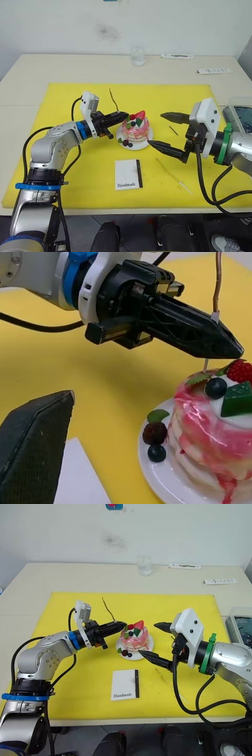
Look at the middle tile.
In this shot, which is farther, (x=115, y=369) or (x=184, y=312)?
(x=115, y=369)

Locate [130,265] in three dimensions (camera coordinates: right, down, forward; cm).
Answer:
(0.3, -8.4, 23.2)

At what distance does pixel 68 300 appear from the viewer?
0.264 meters

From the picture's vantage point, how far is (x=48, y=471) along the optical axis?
0.083m

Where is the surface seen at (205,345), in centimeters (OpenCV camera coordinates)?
(5.7, -2.3, 22.0)

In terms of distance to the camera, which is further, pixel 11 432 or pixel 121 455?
pixel 121 455

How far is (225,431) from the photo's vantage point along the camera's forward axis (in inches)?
7.52

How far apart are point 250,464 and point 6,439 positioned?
161 millimetres

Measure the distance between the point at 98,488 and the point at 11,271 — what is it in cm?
18.2

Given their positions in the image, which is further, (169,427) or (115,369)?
(115,369)

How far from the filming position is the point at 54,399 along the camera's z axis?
0.092m

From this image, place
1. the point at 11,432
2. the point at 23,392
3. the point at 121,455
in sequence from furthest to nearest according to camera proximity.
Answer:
the point at 23,392
the point at 121,455
the point at 11,432

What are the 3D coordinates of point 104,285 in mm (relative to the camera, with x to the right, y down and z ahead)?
(-15, -69, 234)

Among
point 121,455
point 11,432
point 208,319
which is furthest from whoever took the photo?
point 121,455

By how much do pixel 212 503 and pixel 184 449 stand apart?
0.139 feet

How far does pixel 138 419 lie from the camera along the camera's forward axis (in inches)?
11.25

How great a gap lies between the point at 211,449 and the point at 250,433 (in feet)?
0.085

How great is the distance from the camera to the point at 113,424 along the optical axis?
28.1 cm

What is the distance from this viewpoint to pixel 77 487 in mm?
235

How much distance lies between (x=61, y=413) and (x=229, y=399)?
0.422 feet

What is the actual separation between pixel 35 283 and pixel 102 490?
0.174 m

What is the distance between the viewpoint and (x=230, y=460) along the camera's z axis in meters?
0.191

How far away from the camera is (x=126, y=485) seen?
9.47 inches
